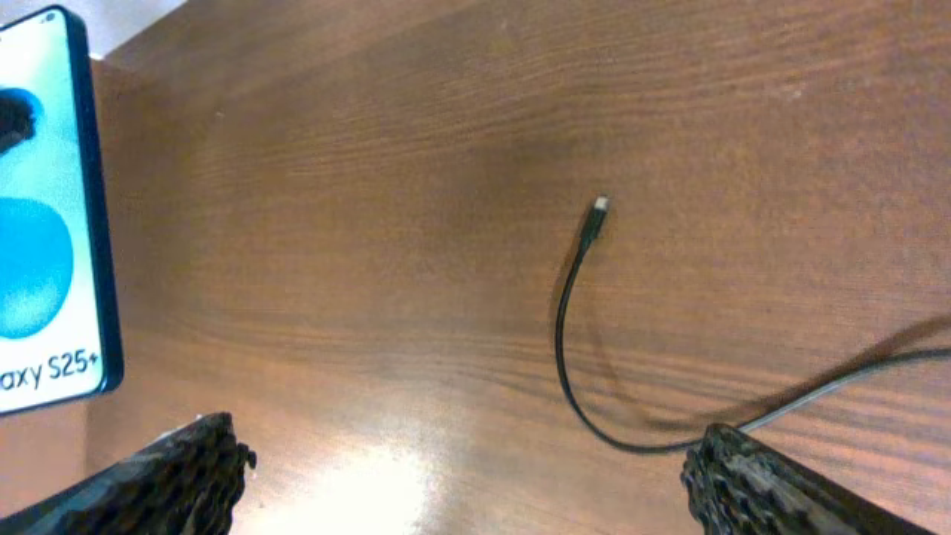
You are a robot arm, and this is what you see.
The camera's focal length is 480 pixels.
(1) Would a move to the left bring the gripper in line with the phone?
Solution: Yes.
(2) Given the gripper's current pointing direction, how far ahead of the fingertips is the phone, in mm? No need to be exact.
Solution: It's 78 mm.
